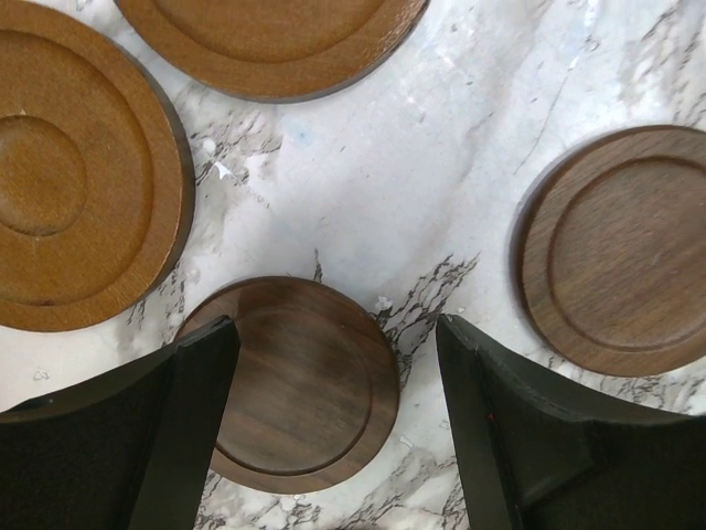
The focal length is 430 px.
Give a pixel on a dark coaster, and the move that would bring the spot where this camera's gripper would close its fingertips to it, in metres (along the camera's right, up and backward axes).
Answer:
(303,387), offset (-0.013, -0.026, -0.015)

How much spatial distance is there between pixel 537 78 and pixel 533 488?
0.128 meters

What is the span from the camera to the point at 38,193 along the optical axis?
152 millimetres

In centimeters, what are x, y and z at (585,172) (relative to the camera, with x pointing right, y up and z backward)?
(7.7, 3.3, -14.4)

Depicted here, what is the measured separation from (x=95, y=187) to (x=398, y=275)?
0.110m

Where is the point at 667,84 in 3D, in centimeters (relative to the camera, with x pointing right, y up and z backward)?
(10.5, 6.3, -14.4)

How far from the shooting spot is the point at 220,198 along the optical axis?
15.5 cm

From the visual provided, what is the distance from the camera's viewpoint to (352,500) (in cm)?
18.2

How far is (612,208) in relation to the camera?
148 millimetres

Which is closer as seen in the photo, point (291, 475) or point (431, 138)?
point (431, 138)

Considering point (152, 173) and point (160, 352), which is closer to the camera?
point (160, 352)

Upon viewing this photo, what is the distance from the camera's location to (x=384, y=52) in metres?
0.135

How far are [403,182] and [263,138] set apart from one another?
5.1 cm

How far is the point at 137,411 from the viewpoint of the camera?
81mm

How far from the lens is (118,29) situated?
0.470ft

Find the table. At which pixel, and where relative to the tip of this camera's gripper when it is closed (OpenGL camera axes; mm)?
[441, 167], offset (37, 55, -2)

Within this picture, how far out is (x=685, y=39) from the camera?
0.141m

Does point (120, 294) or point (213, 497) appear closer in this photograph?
point (120, 294)

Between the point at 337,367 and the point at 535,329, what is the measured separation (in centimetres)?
7.5
